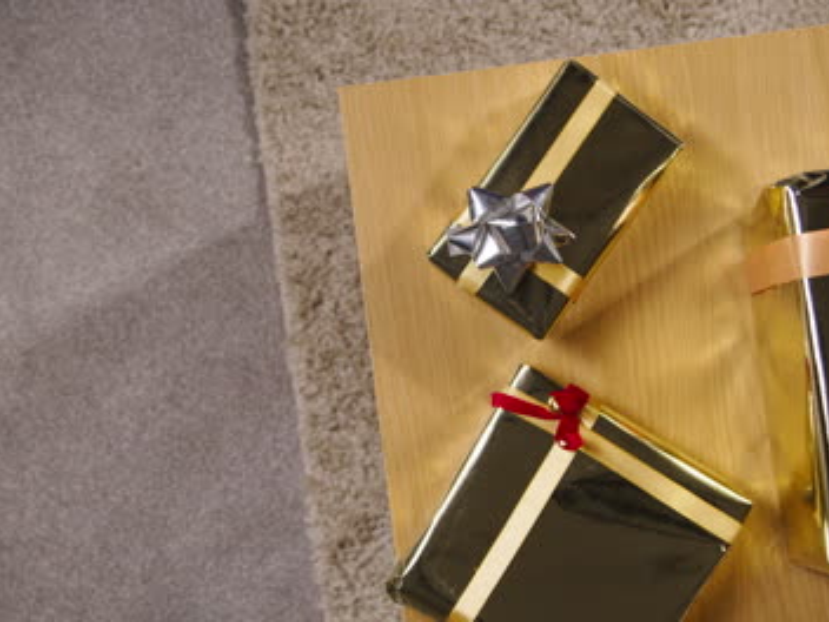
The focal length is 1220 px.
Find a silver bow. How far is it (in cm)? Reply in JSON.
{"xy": [509, 234], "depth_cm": 84.2}
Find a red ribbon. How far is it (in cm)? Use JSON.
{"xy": [554, 413], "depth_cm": 88.3}
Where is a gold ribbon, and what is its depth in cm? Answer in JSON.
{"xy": [552, 177], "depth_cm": 86.7}
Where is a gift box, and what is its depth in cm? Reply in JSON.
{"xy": [580, 196], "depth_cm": 86.6}
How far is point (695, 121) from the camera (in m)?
0.924
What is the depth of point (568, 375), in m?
0.931
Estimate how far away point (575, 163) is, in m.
0.867
